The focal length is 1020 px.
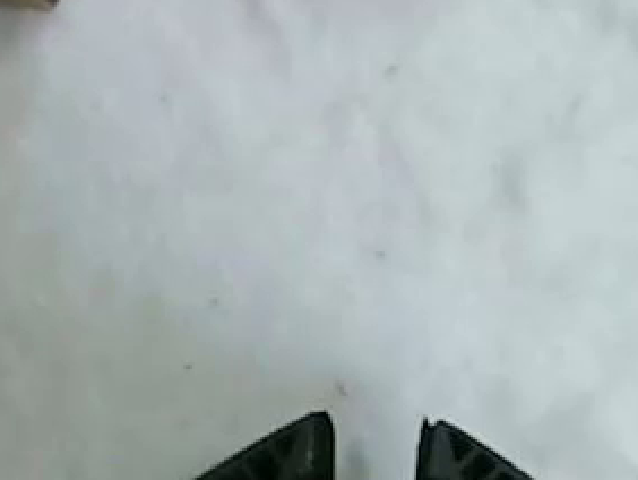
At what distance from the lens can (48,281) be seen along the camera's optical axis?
0.185m

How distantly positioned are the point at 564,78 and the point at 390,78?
1.31 inches

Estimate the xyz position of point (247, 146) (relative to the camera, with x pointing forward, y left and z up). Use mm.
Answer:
(191, 13, 17)

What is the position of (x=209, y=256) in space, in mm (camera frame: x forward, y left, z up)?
(187, 20, -3)

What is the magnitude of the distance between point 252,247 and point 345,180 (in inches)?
0.84

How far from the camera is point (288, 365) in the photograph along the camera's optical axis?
7.27 inches

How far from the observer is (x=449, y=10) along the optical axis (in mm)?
197

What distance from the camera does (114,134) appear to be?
190mm

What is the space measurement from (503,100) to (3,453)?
0.111 metres

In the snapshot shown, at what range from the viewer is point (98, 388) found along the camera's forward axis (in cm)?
18.2

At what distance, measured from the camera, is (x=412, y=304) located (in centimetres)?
18.8

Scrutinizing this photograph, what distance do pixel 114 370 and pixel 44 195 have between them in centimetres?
3.4

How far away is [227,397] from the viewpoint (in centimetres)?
18.3

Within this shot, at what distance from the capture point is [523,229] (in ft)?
0.628

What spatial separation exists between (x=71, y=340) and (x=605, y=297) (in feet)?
0.322

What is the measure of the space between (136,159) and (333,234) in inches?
1.49

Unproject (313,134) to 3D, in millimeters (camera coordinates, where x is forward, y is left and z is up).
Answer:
(192, 1, 19)

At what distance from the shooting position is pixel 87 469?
18.0 centimetres
